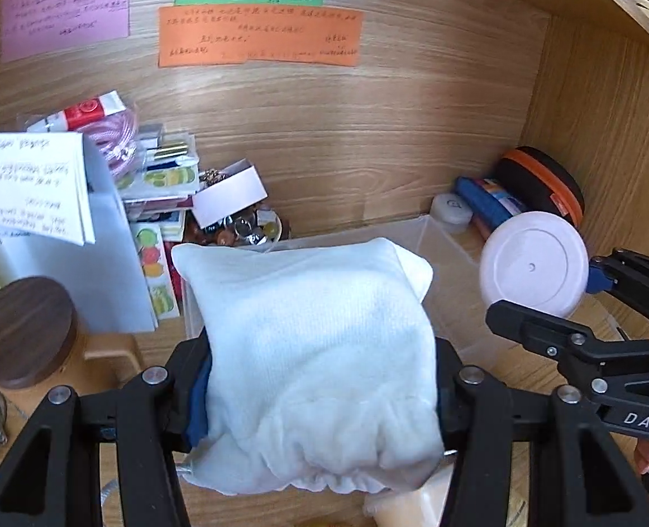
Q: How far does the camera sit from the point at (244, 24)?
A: The distance between the camera and the point at (244, 24) comes out to 0.264 metres.
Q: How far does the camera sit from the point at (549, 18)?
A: The distance between the camera and the point at (549, 18) comes out to 0.336 metres.
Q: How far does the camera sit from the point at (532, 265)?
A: The distance between the camera and the point at (532, 265) comes out to 0.147 metres.
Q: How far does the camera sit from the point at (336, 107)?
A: The distance between the camera and the point at (336, 107) comes out to 0.359 metres.
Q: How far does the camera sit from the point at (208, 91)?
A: The distance between the camera and the point at (208, 91) comes out to 0.299 metres.
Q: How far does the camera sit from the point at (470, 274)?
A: The distance between the camera and the point at (470, 274) comes out to 0.308 metres.
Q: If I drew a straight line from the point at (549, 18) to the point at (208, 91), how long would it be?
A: The point at (208, 91) lies at a distance from the point at (549, 18) of about 0.504 metres.
